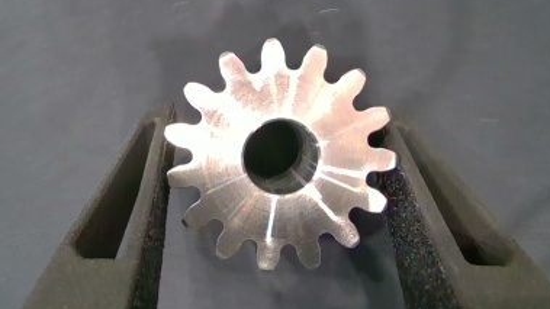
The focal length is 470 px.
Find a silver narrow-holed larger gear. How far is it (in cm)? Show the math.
Location: (272, 184)
Edges: (277, 39), (284, 245)
Size in the image = sqrt((284 - 277)^2 + (245 - 39)^2) = 206 px
Physical size ≈ 4.4 cm
Distance = focal length * physical size / size in the image = 470 * 4.4 / 206 = 10.0 cm
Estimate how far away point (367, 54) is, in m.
0.130
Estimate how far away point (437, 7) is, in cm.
12.8
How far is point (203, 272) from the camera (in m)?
0.142
